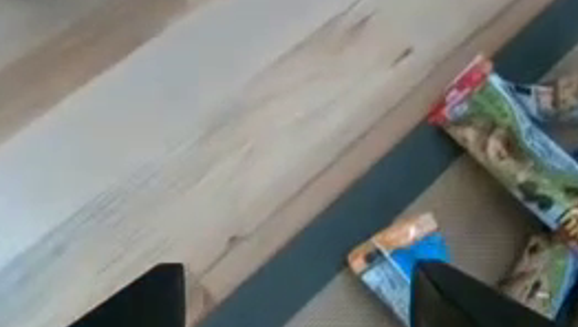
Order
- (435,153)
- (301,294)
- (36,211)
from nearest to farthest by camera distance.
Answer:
(36,211)
(301,294)
(435,153)

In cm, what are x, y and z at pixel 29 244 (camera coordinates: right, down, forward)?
(-10.9, 3.4, 29.2)

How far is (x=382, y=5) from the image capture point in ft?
1.243

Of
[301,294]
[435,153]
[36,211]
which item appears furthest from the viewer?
[435,153]

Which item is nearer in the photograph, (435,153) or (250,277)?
(250,277)

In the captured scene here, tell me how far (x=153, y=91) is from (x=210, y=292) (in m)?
0.095

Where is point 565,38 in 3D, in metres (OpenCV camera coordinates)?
(0.153, -0.069, 0.408)

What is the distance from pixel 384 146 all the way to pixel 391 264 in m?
0.067

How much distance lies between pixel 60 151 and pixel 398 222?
15.9 cm

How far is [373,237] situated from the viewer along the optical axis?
0.319 m

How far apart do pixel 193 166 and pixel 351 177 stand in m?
0.077

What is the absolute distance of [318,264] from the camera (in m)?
0.327

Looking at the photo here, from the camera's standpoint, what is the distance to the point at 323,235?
1.088ft

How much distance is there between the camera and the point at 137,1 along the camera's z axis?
338mm

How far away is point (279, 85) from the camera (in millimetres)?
347

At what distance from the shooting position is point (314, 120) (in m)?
0.348

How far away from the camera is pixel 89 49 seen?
12.74 inches

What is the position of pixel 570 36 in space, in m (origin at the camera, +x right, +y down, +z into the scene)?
(0.156, -0.070, 0.409)

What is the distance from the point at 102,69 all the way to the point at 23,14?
0.144 ft

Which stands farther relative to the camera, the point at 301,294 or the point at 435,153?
the point at 435,153

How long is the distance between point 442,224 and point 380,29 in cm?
10.4

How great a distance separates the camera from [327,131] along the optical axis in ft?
1.142

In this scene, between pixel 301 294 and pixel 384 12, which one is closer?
pixel 301 294
